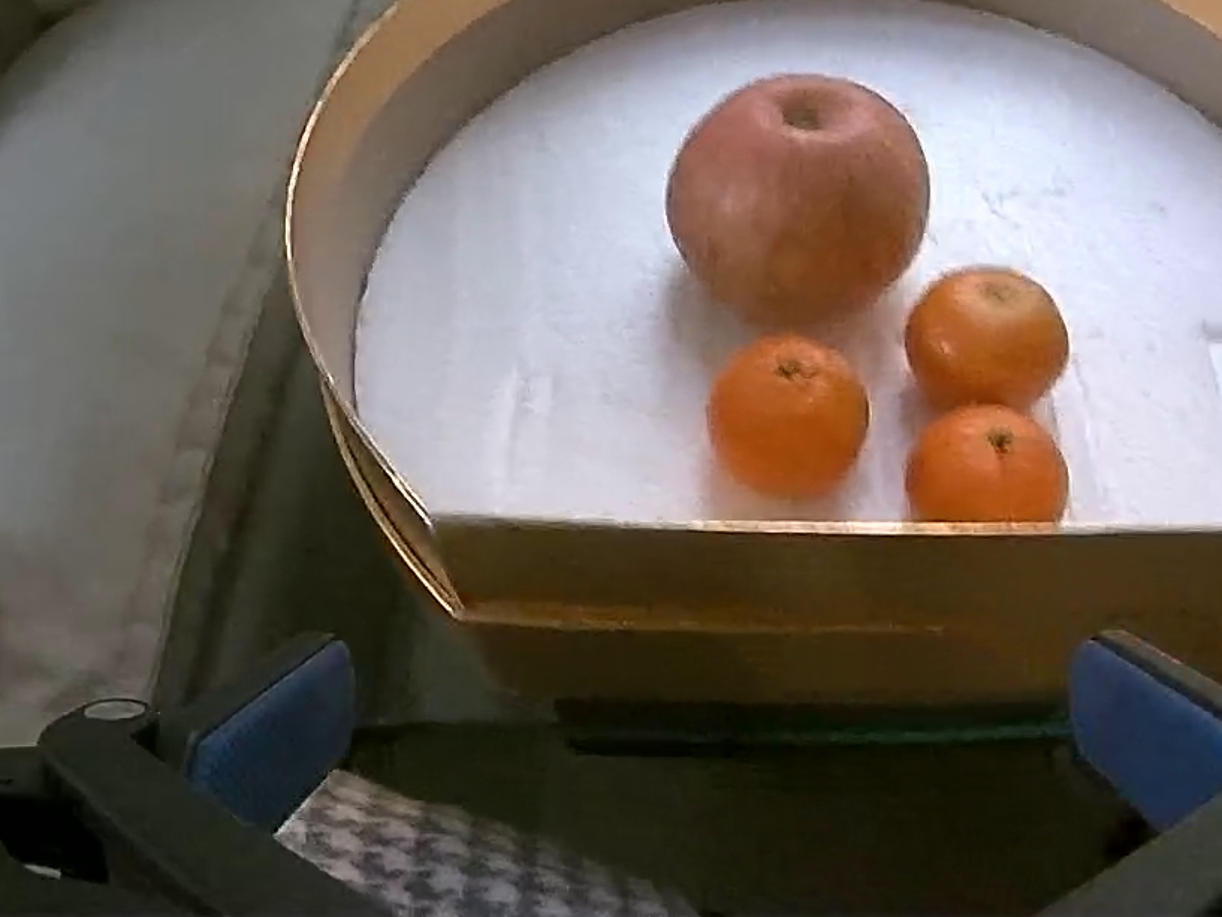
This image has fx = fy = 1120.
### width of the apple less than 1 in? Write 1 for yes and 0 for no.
0

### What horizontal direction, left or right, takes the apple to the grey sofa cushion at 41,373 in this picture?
Left

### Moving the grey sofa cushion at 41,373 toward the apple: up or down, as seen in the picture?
Up

